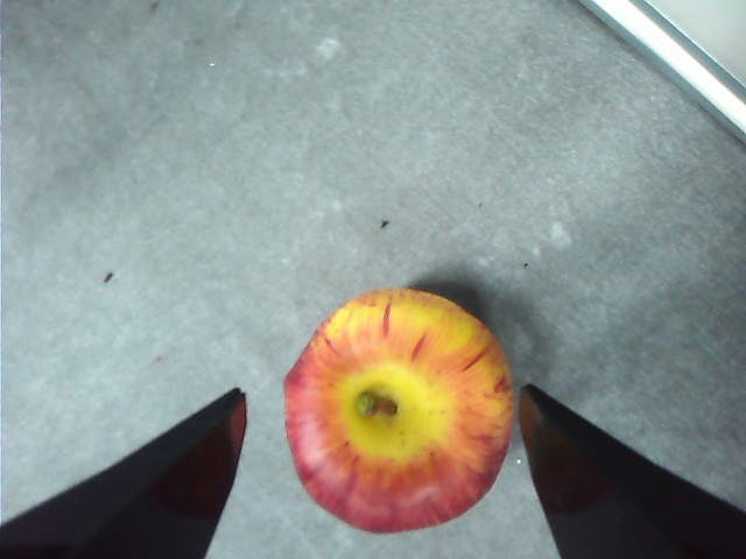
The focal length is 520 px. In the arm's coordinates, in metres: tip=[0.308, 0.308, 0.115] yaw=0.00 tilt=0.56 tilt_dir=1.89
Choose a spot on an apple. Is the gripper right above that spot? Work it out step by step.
Apple: pixel (399, 408)
Going straight down, the gripper lands at: (399, 398)
Error right in the image: about 0.000 m
Error up in the image: about -0.002 m
Image right, in the arm's axes = (cos(yaw), sin(yaw)) = (cos(0.00), sin(0.00)) = (1.000, 0.000)
Image up, in the arm's axes = (-sin(yaw), cos(yaw)) = (0.000, 1.000)
Move = error right * image right + error up * image up = 0.000 * (1.000, 0.000) + (-0.002) * (0.000, 1.000) = (0.000, -0.002) m
Goal = tip + move = (0.308, 0.308) + (0.000, -0.002) = (0.308, 0.306) m
Length of the move = sqrt(0.000^2 + (-0.002)^2) = 0.002 m
Lined up (within 0.02 m)? 0.002 < 0.02, so yes
